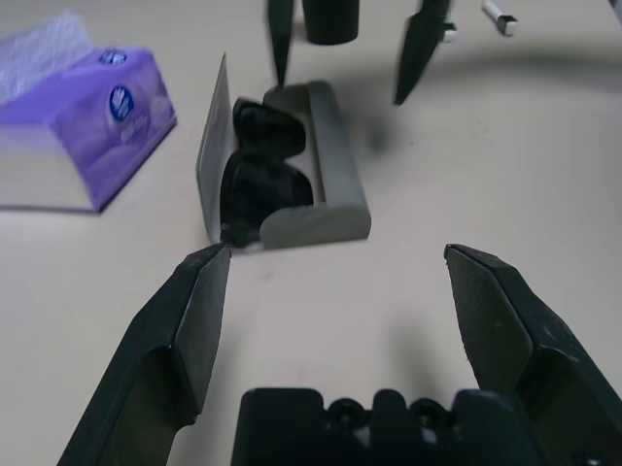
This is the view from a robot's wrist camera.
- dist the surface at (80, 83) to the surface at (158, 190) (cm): 8.4
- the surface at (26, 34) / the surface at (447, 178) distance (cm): 28.8
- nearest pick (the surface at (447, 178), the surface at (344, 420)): surface at (344, 420)
